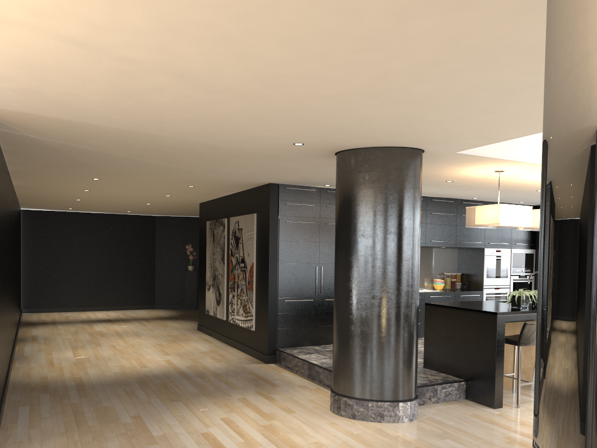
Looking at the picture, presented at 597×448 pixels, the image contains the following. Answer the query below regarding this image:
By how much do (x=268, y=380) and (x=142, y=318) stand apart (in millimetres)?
7049

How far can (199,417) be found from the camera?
5065mm

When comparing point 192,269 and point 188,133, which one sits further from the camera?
point 192,269

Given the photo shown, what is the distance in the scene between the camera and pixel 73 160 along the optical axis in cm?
624

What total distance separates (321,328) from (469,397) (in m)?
2.81

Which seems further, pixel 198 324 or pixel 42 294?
pixel 42 294

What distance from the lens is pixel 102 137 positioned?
496 cm

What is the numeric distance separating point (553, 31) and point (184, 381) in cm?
665

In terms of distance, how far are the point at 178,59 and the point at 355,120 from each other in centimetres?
167

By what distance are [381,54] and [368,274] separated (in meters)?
2.69

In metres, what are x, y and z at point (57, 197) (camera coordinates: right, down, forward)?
(-4.87, -0.52, 10.53)

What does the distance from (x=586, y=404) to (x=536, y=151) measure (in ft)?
20.2

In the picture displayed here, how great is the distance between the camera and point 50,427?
4701mm

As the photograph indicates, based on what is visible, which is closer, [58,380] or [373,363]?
[373,363]

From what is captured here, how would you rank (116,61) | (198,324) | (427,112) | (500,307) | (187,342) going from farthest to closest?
(198,324), (187,342), (500,307), (427,112), (116,61)

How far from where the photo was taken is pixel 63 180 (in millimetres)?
7997

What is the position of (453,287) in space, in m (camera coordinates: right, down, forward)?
(3.05, 1.25, 10.11)

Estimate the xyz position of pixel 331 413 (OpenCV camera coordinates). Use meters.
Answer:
(0.34, 1.99, 5.26)

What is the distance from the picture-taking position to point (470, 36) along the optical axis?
2.61 meters

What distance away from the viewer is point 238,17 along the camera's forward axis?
2.45 metres

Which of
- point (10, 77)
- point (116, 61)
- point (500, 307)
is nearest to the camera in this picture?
point (116, 61)

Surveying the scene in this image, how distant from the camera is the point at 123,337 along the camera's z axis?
32.6 feet

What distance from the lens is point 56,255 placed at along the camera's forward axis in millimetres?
13903
